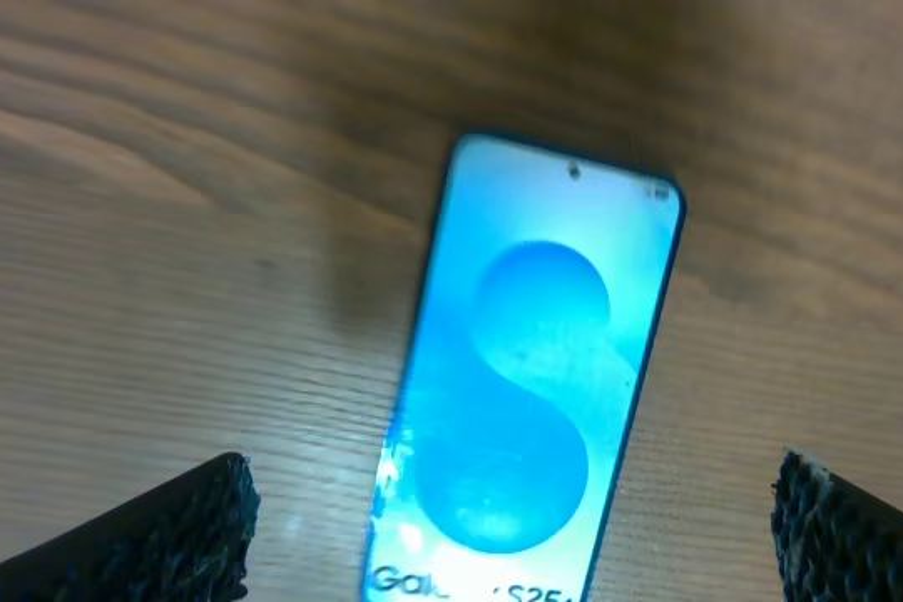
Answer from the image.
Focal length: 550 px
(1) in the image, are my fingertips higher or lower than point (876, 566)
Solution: Higher.
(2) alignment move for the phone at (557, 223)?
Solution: 0.010m right and 0.021m up.
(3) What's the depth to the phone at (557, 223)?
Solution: 0.165m.
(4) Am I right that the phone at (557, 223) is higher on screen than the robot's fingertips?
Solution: Yes.
